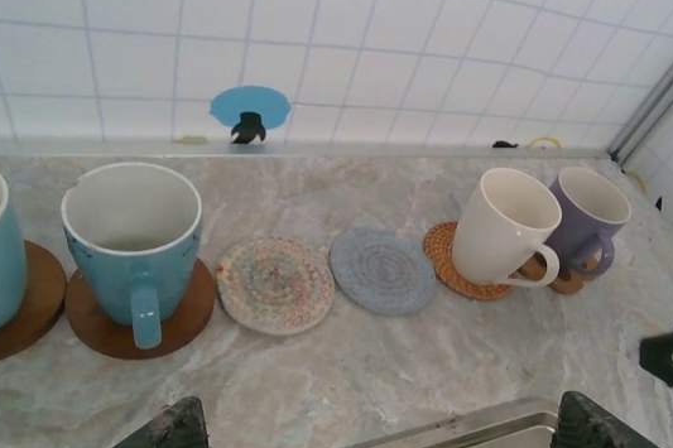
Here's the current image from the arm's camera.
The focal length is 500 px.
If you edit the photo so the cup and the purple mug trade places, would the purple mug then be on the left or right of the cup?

left

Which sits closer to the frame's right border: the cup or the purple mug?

the purple mug

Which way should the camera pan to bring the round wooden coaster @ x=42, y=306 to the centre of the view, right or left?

left

